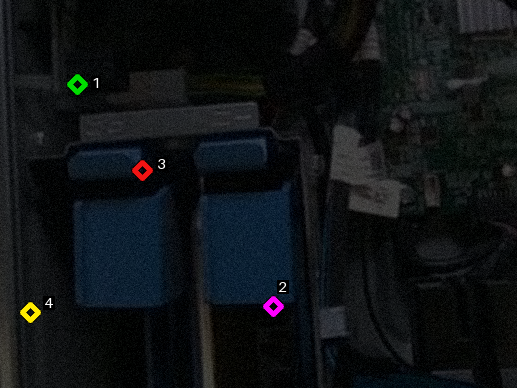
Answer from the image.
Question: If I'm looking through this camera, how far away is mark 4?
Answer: about 182 millimetres

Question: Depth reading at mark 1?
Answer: about 198 millimetres

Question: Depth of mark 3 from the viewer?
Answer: about 179 millimetres

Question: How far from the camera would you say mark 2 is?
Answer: about 183 millimetres

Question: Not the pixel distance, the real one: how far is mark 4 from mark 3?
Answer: about 45 millimetres

